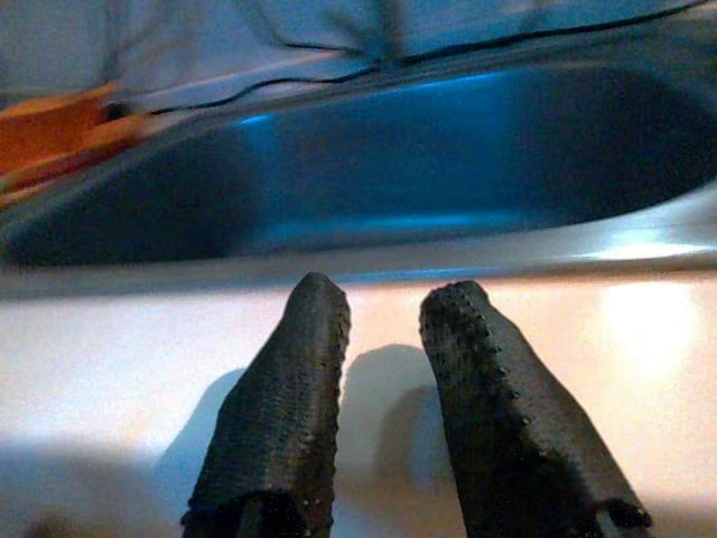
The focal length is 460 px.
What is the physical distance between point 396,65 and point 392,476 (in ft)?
1.54

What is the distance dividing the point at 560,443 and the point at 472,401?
0.053ft

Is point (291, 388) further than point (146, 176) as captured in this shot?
No

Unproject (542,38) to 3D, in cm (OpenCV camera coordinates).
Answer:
(18.9, -22.8, 45.3)

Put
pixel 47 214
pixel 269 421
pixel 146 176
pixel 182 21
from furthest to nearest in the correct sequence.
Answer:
1. pixel 182 21
2. pixel 146 176
3. pixel 47 214
4. pixel 269 421

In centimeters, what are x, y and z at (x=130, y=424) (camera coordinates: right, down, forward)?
(-5.9, 4.2, 11.6)

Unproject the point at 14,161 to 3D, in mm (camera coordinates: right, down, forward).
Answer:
(-328, -97, 427)

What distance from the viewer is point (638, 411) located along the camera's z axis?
0.09 m

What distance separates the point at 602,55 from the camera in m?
0.36

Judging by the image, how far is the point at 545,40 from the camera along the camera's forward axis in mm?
442

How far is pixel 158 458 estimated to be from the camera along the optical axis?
0.11m

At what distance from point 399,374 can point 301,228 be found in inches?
17.07

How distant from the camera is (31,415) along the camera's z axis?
0.429 feet

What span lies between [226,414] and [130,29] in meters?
0.65

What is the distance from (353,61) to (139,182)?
0.874ft

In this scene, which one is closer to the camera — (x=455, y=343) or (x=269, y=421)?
(x=269, y=421)

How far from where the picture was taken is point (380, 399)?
10.4cm

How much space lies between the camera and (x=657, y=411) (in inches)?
3.39

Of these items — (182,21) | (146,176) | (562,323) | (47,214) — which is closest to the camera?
(562,323)

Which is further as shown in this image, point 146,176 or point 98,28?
point 98,28

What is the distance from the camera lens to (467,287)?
3.66 inches

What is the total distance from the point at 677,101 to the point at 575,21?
0.23 meters

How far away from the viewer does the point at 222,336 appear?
0.14 metres
